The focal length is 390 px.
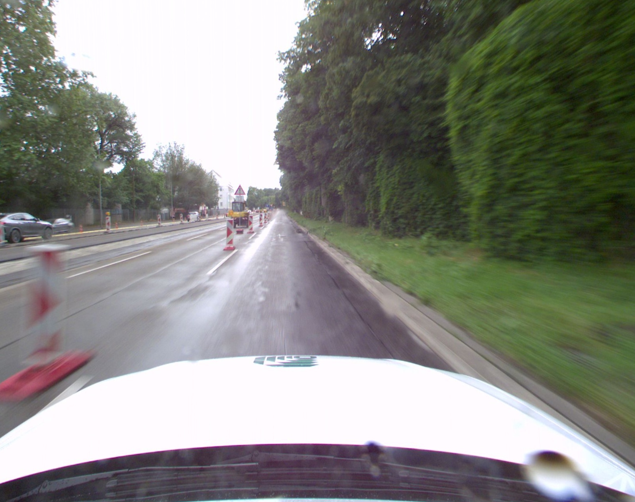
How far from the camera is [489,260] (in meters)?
8.49

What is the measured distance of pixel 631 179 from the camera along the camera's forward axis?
7192 mm

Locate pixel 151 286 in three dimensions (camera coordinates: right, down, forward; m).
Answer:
(-3.62, 0.74, 8.13)

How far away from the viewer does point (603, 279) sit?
669 cm

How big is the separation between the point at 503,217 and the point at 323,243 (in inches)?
342

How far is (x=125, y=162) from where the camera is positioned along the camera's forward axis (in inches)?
2418

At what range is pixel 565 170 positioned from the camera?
25.1 ft

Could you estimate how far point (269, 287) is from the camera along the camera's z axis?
794 cm

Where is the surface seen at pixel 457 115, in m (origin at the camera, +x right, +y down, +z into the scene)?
(3.11, -3.03, 8.78)

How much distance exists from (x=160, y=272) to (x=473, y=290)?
755cm

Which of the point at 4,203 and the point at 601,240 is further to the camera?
the point at 4,203

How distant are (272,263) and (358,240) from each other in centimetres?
441

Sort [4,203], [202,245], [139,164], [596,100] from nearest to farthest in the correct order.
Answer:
[596,100] < [202,245] < [4,203] < [139,164]

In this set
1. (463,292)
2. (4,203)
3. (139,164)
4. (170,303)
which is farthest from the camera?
(139,164)

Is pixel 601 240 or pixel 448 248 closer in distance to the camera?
pixel 601 240

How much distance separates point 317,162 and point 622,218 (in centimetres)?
2848

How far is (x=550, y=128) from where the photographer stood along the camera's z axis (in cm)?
749

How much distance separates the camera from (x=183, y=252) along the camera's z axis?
14.9 meters

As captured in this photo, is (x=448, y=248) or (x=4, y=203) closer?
(x=448, y=248)

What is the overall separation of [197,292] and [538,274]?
6.29 m

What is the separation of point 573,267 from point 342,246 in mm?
7294

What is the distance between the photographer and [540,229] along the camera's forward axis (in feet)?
25.8

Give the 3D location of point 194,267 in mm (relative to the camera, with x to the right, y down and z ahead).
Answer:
(-3627, 448, 10962)
